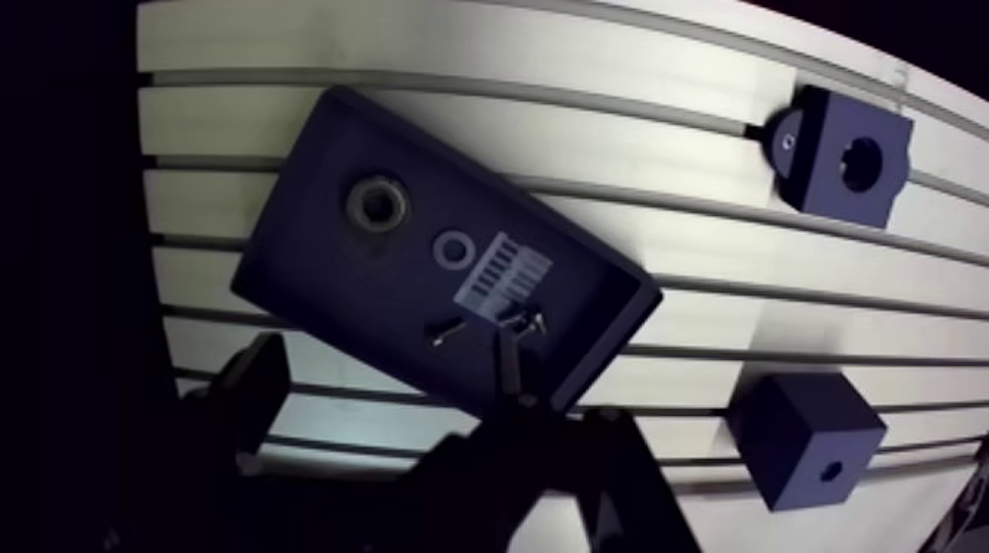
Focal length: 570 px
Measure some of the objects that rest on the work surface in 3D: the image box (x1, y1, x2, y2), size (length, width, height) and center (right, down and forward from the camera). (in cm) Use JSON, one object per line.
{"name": "dark blue block", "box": [764, 85, 912, 228], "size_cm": [10.3, 7.2, 2.6], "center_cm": [20.7, -7.5, 29.0]}

